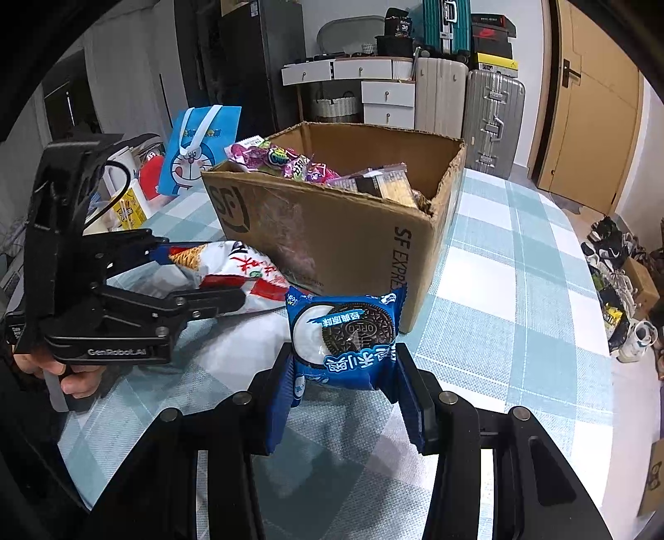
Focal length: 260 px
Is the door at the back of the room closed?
Yes, it is
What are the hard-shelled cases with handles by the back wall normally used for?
Carrying belongings when travelling
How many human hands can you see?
One hand
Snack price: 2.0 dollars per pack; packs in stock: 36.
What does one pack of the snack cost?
One pack costs 2.0 dollars.
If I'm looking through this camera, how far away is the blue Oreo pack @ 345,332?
0.105 metres
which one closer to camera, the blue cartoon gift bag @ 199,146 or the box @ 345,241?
the box
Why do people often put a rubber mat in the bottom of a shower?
It helps stop them from slipping on the wet surface.
